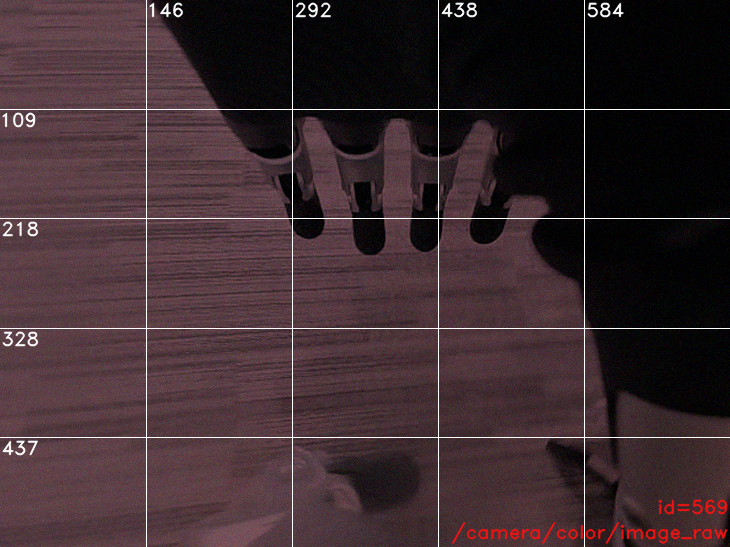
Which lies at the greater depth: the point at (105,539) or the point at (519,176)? The point at (105,539)
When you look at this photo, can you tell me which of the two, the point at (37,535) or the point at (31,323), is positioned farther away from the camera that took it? The point at (31,323)
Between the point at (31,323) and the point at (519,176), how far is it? 73.8 cm
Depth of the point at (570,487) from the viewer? 54.5 cm
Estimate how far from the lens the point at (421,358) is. 60.7 cm
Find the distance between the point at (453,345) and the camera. 61.8 cm
